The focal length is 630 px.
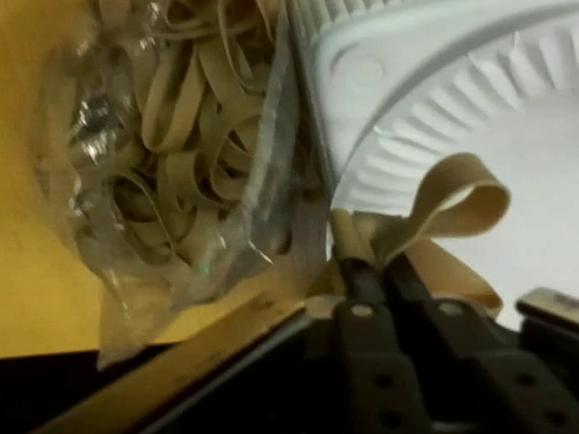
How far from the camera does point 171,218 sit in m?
0.299

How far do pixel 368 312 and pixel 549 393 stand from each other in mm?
40

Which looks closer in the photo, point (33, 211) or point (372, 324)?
point (372, 324)

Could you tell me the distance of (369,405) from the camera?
0.093 metres

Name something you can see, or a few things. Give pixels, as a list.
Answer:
- tan strip [451,272]
- rubber band [436,183]

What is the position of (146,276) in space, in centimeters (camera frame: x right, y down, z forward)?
(-7.2, 3.0, 31.4)

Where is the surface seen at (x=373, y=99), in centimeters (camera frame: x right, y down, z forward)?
(3.1, -4.3, 23.2)

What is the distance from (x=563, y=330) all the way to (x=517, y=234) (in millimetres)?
149

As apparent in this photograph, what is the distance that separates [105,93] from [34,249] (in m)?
0.256

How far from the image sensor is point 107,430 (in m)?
0.092

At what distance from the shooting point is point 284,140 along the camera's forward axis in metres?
0.254

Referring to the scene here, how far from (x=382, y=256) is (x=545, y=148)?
0.111 m

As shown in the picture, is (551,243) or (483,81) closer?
(483,81)

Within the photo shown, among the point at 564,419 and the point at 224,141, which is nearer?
the point at 564,419

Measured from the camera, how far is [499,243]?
26.6 cm

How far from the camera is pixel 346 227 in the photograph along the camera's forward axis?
0.176 metres

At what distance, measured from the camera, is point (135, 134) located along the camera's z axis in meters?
0.289

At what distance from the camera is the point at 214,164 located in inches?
10.95
